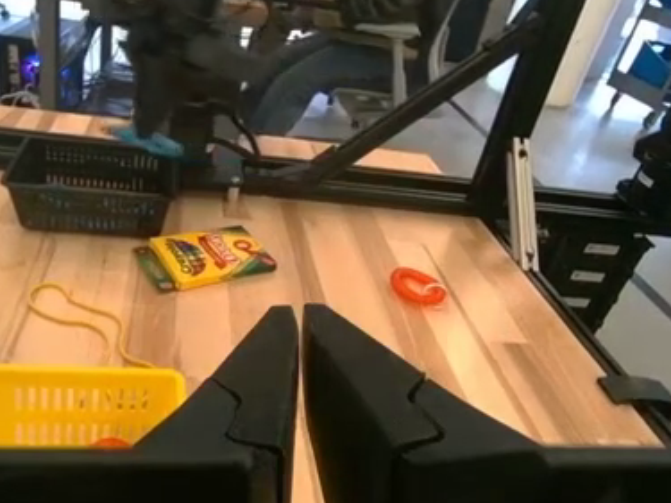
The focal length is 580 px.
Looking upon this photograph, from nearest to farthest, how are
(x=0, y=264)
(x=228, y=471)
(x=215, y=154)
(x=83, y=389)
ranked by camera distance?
(x=228, y=471)
(x=83, y=389)
(x=0, y=264)
(x=215, y=154)

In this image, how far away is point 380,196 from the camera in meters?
0.70

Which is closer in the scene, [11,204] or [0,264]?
[0,264]

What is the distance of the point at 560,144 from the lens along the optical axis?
3.71m

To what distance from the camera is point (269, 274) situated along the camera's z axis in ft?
1.77

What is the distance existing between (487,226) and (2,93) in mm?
2384

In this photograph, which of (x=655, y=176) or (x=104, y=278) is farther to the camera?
(x=655, y=176)

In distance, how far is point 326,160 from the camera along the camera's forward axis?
0.68m

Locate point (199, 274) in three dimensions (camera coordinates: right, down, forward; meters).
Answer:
(-0.119, 0.020, 0.496)

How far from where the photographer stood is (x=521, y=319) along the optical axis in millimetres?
571

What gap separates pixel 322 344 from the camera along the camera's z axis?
90 millimetres

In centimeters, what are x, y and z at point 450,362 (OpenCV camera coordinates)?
(9.0, 9.0, 49.1)

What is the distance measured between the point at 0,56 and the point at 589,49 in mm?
3690

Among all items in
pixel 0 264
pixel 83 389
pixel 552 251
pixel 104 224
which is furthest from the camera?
pixel 552 251

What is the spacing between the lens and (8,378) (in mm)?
299

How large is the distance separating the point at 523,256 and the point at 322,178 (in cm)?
23.6

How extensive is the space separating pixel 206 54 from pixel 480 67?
1.091ft

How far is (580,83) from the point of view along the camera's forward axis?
459.7 cm

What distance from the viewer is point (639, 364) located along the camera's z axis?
82.46 inches

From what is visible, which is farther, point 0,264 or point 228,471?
point 0,264

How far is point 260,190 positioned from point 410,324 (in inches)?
9.77

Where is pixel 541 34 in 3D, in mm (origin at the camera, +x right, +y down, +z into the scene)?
(213, -228, 635)

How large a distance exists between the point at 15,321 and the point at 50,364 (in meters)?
0.06
